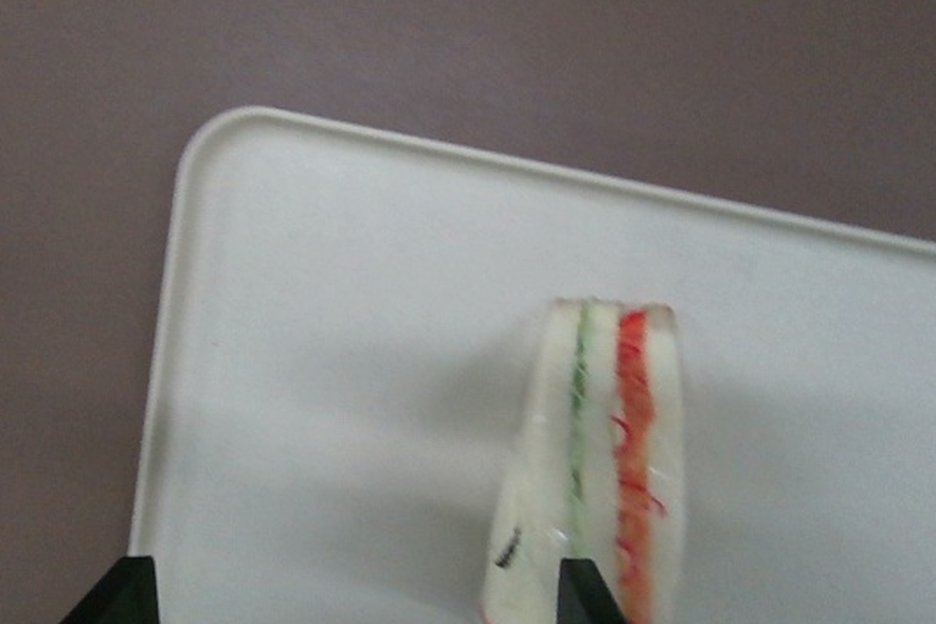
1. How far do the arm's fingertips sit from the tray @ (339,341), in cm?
Close to 14.2cm.
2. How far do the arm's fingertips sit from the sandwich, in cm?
Close to 10.2cm.
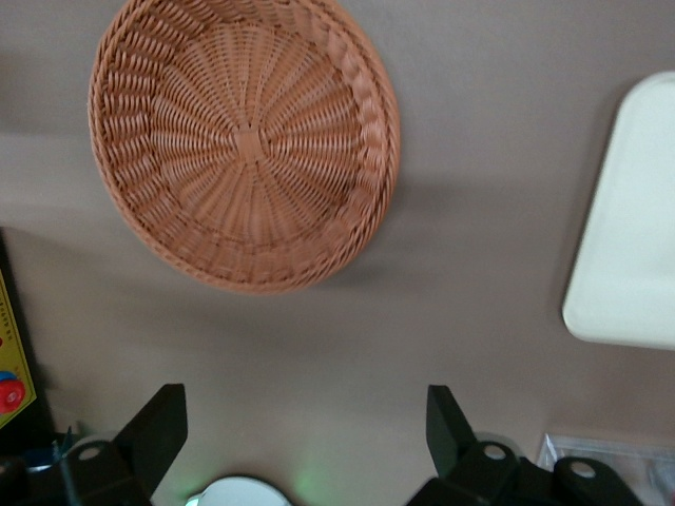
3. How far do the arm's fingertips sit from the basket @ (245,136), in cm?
Close to 31.5cm.
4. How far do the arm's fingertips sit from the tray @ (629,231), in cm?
Close to 39.9cm.
